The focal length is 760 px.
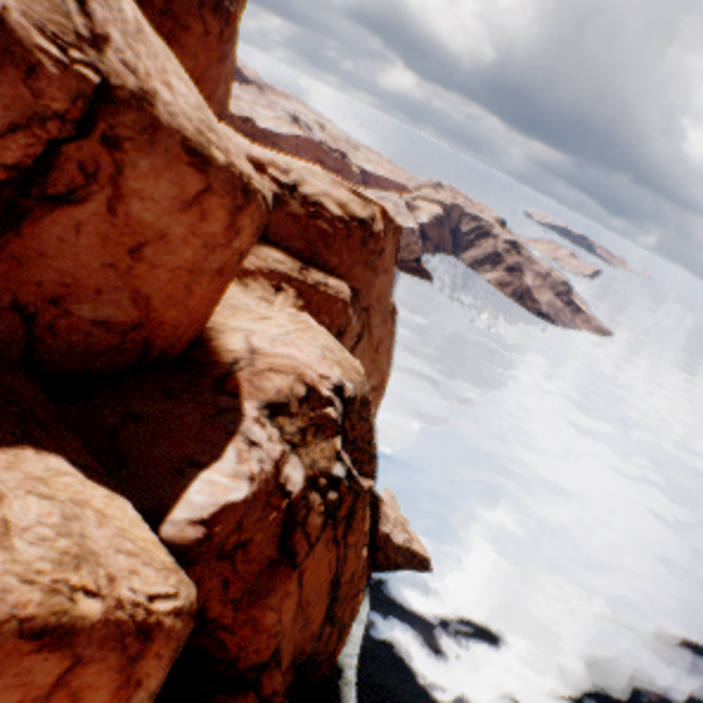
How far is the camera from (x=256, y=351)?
104 feet

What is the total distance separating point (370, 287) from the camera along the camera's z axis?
51.4 metres

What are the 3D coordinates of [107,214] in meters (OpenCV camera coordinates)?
(-7.39, -4.17, 25.58)

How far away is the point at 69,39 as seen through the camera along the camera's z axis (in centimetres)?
2344

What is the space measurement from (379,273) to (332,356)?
1999 centimetres

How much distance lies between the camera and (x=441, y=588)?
161 feet

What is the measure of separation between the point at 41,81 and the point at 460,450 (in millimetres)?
54820

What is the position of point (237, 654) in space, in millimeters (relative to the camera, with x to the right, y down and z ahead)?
(-3721, 10395, 25890)

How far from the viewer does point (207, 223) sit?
28211mm

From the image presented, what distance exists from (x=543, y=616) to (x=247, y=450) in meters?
33.2

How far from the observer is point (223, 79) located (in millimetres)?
37646

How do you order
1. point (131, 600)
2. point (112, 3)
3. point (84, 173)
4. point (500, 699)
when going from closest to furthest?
point (131, 600)
point (84, 173)
point (112, 3)
point (500, 699)

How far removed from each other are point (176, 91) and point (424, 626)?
107 ft

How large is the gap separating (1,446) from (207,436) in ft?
26.8

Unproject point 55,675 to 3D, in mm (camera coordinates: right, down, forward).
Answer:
(-6471, 7321, 17565)

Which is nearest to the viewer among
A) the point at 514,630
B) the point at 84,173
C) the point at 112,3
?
the point at 84,173

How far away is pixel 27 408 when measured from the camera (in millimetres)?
21380

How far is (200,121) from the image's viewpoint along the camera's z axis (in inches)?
1097

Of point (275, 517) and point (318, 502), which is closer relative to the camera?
point (275, 517)

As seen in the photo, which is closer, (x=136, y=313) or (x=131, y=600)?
(x=131, y=600)

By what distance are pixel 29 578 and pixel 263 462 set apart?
10323 mm

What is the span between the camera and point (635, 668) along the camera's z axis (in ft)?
161

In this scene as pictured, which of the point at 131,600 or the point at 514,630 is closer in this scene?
the point at 131,600
